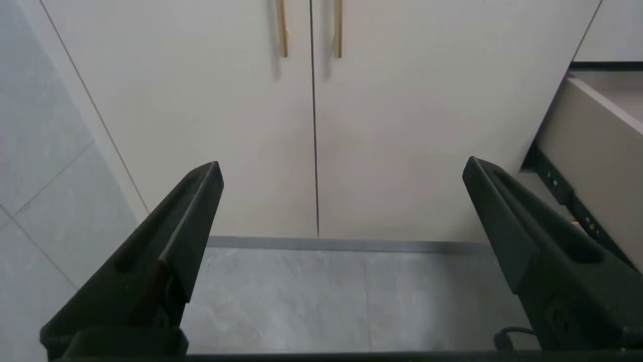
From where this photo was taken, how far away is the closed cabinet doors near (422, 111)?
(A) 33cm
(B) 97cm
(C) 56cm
(C) 56cm

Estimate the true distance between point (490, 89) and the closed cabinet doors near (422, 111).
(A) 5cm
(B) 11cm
(B) 11cm

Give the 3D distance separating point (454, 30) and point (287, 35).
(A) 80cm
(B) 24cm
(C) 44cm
(B) 24cm

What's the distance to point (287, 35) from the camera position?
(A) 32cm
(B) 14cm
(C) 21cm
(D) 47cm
(D) 47cm

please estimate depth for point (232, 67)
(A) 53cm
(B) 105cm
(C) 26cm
(A) 53cm

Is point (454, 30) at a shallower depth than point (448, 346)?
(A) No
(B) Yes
(B) Yes

